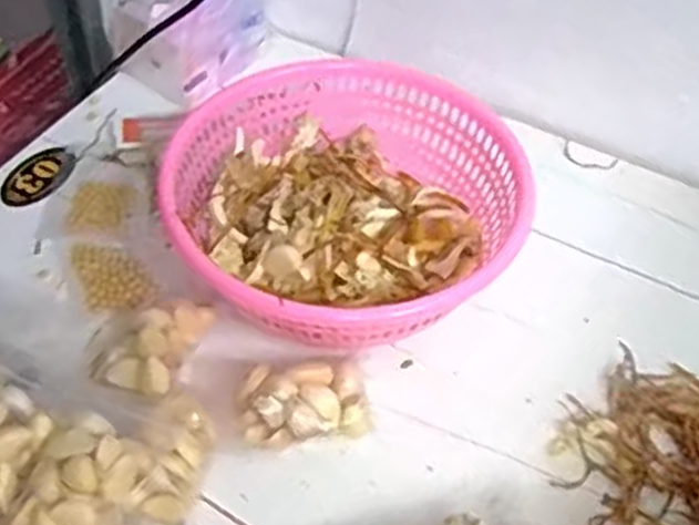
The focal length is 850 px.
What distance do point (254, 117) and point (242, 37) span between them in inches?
5.89

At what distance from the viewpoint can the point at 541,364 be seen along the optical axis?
59.6cm

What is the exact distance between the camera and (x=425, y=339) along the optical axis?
0.605 metres

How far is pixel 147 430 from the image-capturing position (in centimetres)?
50.4

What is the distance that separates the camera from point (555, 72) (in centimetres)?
73.0

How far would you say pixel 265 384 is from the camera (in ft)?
1.761

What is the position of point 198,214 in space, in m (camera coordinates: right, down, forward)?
(-0.111, -0.035, 0.614)

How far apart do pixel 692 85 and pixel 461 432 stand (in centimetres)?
32.6

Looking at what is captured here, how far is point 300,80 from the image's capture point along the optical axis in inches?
26.07

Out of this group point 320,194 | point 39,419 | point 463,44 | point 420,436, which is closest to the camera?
point 39,419

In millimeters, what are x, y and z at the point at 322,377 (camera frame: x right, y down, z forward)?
(-18, 75, 550)

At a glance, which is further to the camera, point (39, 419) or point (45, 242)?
point (45, 242)

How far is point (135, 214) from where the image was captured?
2.196ft

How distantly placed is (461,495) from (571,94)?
14.55 inches

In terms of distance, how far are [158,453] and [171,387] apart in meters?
0.051

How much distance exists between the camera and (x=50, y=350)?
0.574 metres

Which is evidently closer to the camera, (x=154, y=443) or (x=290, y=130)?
(x=154, y=443)

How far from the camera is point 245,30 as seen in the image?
2.531 feet

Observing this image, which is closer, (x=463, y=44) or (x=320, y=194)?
(x=320, y=194)

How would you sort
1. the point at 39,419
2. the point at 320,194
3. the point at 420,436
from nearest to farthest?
the point at 39,419, the point at 420,436, the point at 320,194

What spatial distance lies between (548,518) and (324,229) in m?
0.244

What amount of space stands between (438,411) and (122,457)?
0.213 meters

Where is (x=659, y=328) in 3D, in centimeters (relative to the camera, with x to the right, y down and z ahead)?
(22.0, 4.7, 62.2)
